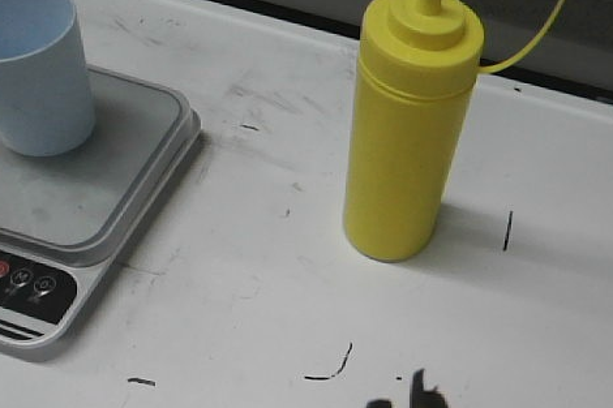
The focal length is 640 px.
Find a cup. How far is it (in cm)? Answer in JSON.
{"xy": [38, 104], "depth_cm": 35.9}
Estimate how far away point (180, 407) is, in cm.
36.6
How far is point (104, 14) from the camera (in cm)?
53.8
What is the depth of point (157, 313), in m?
0.394
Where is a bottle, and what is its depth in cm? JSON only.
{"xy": [420, 46], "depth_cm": 30.6}
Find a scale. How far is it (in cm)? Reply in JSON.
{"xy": [61, 215], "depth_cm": 38.1}
